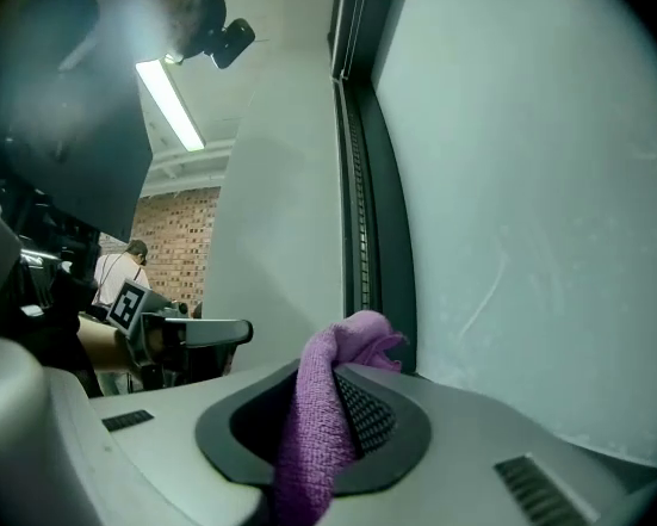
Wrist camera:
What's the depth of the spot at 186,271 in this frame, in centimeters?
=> approx. 224.3cm
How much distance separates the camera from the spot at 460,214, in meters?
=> approx. 0.168m
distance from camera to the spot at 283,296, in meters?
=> approx. 0.329m
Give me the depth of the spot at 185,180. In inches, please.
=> approx. 96.5in
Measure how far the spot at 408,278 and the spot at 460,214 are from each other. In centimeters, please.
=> approx. 12.3cm
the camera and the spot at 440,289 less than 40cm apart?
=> yes
